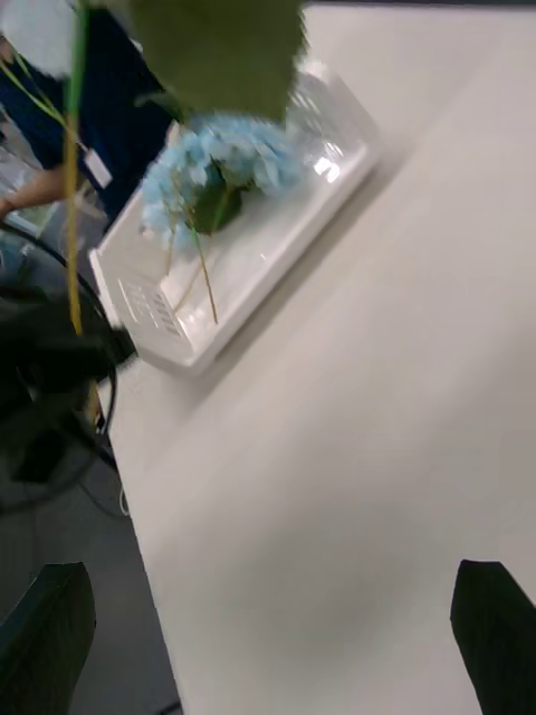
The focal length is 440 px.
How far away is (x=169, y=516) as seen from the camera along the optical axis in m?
0.54

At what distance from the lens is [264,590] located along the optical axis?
0.41 m

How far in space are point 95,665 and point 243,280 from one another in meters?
1.83

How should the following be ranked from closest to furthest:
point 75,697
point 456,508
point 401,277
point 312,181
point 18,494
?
point 456,508, point 401,277, point 312,181, point 75,697, point 18,494

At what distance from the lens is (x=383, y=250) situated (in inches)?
17.86

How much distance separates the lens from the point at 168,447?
1.922 feet

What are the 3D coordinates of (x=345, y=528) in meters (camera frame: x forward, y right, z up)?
(0.376, 0.072, -0.146)

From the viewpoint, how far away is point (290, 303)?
20.44 inches

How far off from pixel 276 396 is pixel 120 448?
1.019 feet

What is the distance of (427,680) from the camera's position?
11.73 inches

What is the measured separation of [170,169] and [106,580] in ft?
5.97

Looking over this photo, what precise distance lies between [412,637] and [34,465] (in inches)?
99.36

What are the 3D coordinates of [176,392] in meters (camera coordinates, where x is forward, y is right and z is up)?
(0.616, -0.119, -0.047)

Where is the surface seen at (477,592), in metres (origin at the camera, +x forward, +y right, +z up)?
(0.089, 0.044, -0.048)

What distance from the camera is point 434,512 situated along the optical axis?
0.33 meters

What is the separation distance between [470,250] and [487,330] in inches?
3.17

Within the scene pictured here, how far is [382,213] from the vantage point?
1.547ft

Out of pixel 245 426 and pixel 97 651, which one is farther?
pixel 97 651

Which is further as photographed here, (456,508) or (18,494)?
(18,494)

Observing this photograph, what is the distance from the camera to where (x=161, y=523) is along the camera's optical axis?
543mm

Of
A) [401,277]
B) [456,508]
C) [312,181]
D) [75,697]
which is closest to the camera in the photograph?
[456,508]

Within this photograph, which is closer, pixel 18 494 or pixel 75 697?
pixel 75 697

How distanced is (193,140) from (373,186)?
213mm
